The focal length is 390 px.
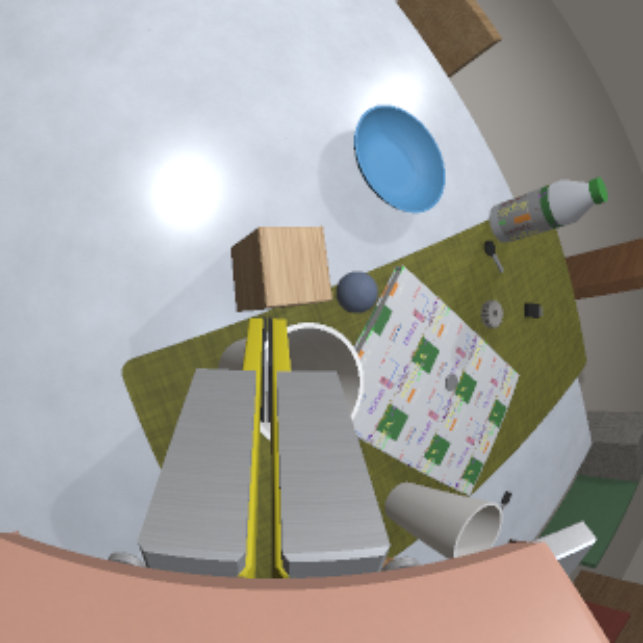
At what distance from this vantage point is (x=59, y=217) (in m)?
0.257

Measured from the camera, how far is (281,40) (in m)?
0.356

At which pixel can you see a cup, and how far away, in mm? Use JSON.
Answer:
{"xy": [446, 519], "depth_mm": 318}

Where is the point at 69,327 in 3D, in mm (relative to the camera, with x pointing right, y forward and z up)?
(-194, 263, -14)

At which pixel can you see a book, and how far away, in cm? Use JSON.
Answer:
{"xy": [415, 386], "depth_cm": 40.0}

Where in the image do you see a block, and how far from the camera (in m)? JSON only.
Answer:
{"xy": [279, 269], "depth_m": 0.267}

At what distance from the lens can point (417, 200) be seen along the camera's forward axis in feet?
1.357

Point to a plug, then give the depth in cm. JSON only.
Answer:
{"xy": [533, 311], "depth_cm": 52.6}

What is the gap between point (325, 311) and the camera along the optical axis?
0.369 metres

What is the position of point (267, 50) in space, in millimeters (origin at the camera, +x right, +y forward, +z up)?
(-53, 347, 289)

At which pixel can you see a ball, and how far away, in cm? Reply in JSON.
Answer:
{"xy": [356, 292], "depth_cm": 34.3}

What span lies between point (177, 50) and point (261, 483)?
1.387 ft

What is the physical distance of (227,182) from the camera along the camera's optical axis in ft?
1.069

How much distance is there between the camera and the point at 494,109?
5.501 ft

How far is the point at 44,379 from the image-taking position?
0.828 feet

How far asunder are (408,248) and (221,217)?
0.685ft

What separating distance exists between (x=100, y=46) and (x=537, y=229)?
0.546 meters

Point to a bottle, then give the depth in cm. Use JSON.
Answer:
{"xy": [546, 209], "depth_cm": 41.5}

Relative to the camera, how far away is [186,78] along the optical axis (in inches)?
12.02
